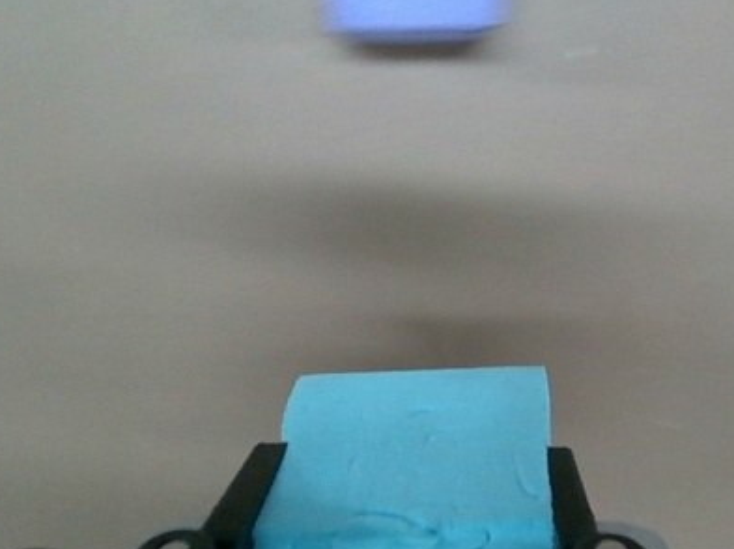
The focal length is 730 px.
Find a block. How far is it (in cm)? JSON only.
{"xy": [408, 533], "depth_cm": 12.6}
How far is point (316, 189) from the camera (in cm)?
31.2
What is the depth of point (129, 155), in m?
0.306
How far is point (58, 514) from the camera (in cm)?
33.4
